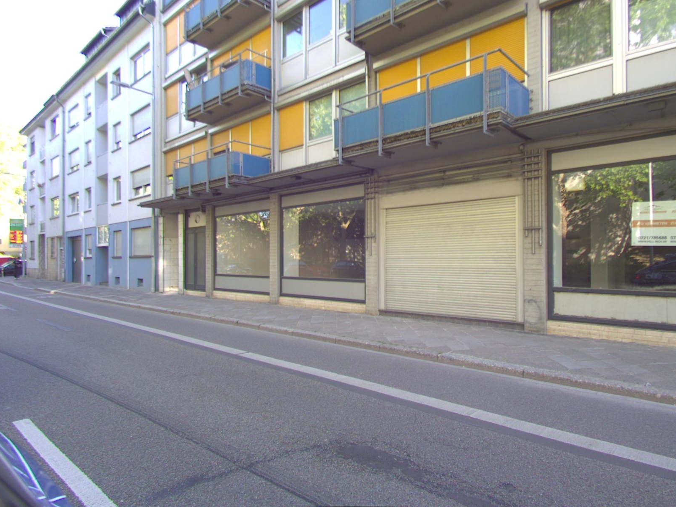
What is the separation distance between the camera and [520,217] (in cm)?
801

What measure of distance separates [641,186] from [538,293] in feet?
21.4

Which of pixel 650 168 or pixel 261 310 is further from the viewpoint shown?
pixel 261 310

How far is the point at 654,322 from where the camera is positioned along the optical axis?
21.4ft

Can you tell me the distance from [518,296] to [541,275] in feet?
2.07

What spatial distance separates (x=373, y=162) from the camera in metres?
9.66

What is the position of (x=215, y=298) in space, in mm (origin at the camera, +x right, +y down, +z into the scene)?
(-4534, 1606, 15879)

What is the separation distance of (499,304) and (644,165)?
136 inches

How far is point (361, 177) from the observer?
1077cm

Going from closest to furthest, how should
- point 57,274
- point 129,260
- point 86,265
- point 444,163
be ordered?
point 444,163 < point 129,260 < point 86,265 < point 57,274

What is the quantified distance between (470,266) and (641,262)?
13158 millimetres

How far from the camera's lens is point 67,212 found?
96.3ft

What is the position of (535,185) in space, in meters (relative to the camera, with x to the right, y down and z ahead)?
(3.69, -1.24, 7.71)

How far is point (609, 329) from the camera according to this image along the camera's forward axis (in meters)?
6.94

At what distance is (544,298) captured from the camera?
7.59 m

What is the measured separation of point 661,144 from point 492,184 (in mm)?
2829

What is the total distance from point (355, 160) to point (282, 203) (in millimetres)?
4280

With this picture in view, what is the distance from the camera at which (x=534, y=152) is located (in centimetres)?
773

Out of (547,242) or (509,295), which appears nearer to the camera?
(547,242)

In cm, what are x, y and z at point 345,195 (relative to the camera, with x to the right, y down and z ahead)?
(21, -150, 1127)

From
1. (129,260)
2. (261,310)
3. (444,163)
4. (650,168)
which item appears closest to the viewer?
(650,168)

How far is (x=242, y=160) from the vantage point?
12.6 m

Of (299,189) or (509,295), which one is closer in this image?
(509,295)
